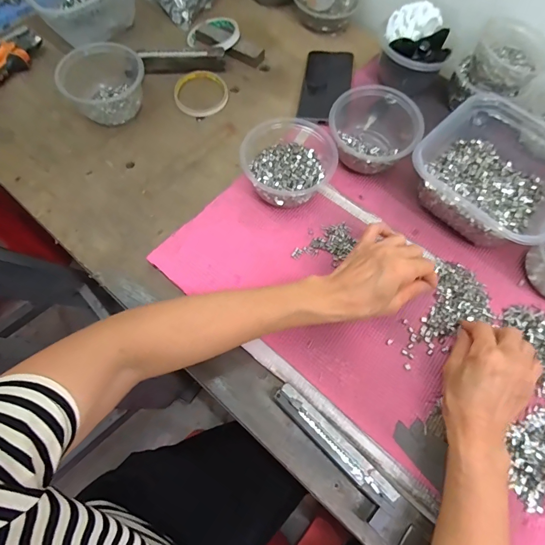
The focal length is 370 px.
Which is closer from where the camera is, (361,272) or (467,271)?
(361,272)

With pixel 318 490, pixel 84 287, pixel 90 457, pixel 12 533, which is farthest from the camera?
pixel 84 287

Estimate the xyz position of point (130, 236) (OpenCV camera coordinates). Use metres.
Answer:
(-0.181, -0.046, 0.475)

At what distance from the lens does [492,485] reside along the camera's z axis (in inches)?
12.27

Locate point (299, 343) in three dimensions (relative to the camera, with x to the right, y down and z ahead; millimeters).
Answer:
(31, 79, 416)

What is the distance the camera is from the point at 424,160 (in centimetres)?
45.7

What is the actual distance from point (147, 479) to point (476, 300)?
500 mm

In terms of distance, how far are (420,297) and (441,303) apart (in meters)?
0.024

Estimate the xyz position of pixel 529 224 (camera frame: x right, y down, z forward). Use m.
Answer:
(0.307, -0.057, 0.443)

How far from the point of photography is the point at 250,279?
0.448 metres

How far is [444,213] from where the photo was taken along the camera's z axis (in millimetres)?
460

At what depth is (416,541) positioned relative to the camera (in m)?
0.351

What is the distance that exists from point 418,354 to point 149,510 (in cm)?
41.8

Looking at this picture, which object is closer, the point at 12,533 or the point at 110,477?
the point at 12,533

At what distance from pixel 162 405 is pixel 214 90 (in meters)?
0.802

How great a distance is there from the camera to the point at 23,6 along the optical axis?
24.96 inches

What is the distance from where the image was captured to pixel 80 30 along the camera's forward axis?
0.617 metres

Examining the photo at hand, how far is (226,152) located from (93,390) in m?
0.367

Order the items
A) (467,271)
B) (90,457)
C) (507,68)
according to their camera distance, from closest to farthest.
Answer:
(467,271) → (507,68) → (90,457)

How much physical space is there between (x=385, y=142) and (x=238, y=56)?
0.905ft

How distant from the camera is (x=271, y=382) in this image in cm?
41.2

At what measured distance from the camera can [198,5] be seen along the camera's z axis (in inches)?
24.82

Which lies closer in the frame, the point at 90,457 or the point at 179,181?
the point at 179,181
